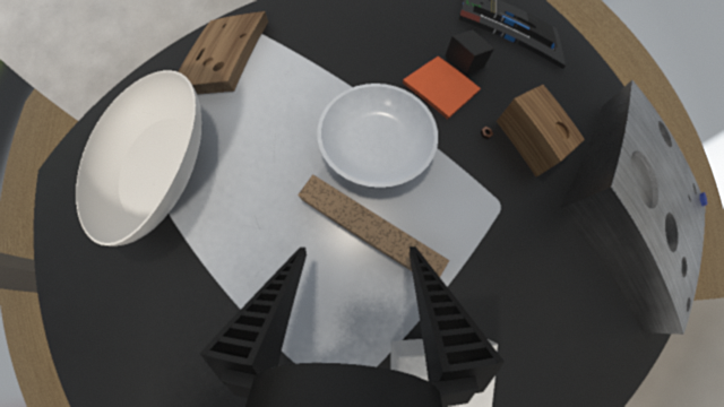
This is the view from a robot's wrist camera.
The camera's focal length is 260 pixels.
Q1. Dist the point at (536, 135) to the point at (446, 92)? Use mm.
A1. ~92 millimeters

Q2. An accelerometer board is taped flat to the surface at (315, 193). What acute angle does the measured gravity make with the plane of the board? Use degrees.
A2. ~90°

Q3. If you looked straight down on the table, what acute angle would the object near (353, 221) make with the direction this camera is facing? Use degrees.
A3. ~57°

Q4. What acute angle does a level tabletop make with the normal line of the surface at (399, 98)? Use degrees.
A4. ~38°

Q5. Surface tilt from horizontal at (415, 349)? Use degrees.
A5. ~89°

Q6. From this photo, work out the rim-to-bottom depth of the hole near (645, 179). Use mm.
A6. ~8 millimeters

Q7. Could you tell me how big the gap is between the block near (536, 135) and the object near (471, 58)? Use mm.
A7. ~58 millimeters

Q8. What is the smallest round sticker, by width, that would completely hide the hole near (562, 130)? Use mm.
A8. ~18 millimeters

